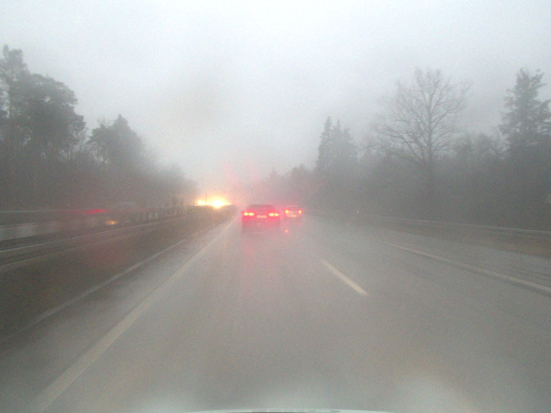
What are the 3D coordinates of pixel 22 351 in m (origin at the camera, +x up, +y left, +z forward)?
(-1.44, 2.64, 5.77)

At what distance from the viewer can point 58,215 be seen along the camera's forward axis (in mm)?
10785

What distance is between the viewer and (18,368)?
5.22 m

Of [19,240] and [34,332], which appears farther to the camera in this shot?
[19,240]

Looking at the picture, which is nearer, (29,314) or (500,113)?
(29,314)

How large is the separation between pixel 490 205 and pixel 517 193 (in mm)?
942

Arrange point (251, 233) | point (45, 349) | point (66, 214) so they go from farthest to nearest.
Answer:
point (251, 233)
point (66, 214)
point (45, 349)

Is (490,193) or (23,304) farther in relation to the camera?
(490,193)

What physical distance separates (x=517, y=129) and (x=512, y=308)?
19.1 feet

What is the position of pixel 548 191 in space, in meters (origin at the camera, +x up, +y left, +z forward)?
(0.50, -9.23, 18.97)

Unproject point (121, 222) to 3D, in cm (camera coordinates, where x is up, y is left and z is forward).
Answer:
(-47, 465, 1672)

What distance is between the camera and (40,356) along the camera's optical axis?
557 cm

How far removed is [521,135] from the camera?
62.8 ft

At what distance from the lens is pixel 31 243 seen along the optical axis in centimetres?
1021

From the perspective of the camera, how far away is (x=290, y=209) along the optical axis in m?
52.3

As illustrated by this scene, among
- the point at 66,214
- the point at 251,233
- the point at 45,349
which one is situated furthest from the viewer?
the point at 251,233

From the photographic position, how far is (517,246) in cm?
1921

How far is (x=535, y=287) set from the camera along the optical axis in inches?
745

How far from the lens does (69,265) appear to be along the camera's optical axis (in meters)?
10.0

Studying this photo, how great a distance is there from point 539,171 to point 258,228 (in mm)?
11755

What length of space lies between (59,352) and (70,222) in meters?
5.06

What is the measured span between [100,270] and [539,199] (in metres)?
15.1

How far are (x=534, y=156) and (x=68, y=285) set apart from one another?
16041mm
